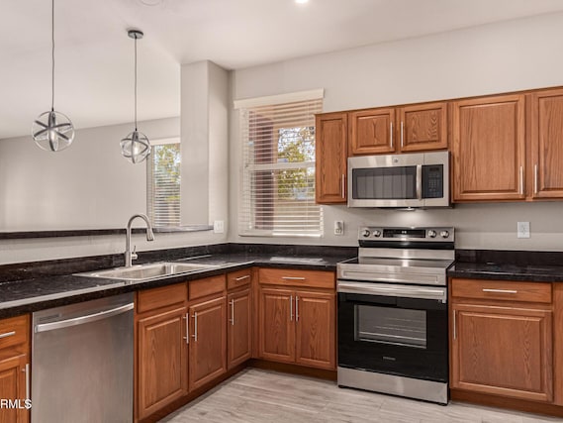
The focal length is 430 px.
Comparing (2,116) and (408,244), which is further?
(2,116)

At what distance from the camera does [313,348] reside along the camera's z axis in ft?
10.8

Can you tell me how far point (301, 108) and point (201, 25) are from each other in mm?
1184

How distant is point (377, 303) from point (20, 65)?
4098 millimetres

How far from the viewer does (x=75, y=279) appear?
2.44 meters

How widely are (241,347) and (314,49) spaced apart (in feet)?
8.54

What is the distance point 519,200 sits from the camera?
2963mm

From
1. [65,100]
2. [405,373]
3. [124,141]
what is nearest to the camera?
[405,373]

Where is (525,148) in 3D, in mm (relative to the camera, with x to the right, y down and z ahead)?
(1651, -428, 2928)

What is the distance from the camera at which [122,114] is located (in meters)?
6.28

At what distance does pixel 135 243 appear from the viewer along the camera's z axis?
10.5 ft

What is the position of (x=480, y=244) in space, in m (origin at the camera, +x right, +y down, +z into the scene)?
(1.52, 0.25, 3.31)

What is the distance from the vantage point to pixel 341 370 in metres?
3.15

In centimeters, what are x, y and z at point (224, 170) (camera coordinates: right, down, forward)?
(-57, -40, 427)

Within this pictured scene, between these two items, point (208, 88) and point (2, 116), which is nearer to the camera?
point (208, 88)

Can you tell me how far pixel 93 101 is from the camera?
5582 mm

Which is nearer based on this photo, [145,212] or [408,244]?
[408,244]

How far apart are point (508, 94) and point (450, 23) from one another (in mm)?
759

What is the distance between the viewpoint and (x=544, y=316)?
2625 millimetres

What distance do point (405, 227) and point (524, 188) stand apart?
91cm

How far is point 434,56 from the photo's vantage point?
3.50m

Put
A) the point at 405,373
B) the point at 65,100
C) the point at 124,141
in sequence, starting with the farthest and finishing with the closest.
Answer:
the point at 65,100, the point at 124,141, the point at 405,373

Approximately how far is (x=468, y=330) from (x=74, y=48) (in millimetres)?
3889
